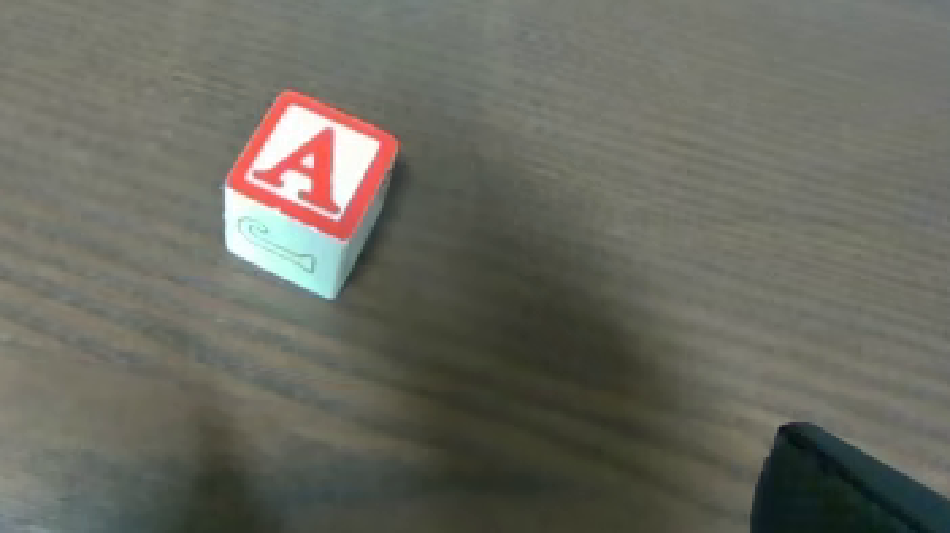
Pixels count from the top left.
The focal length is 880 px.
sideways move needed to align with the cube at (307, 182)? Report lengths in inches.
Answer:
left by 0.3
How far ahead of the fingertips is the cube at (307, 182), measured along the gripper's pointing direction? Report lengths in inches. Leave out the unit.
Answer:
3.8
